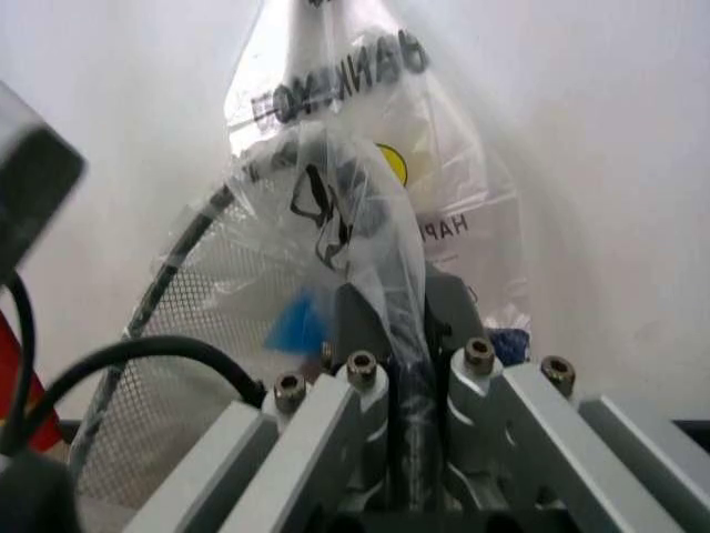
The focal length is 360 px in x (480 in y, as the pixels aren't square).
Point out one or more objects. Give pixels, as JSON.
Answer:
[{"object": "film", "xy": [355, 222]}]

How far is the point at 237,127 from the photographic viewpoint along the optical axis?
0.43 meters

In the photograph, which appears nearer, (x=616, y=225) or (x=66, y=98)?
(x=616, y=225)

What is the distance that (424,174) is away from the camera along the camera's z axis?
0.37 meters

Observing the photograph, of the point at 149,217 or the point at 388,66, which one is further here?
the point at 149,217

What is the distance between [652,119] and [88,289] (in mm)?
837

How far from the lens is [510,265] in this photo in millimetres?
375

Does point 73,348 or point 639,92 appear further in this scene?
point 73,348

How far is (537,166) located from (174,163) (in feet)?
1.55

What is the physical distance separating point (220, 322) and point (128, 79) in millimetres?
416

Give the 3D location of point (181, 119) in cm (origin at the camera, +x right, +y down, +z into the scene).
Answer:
(-23.2, -15.3, 48.5)

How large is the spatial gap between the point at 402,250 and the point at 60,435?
1.04 metres

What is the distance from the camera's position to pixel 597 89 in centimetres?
36.1

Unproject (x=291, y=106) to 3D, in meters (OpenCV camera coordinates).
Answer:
(-0.069, -0.138, 0.404)

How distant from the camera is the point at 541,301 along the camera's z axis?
1.452 feet

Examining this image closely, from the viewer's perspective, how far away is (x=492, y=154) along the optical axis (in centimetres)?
36.5

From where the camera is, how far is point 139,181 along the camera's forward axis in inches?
21.08

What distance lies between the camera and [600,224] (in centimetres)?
40.0
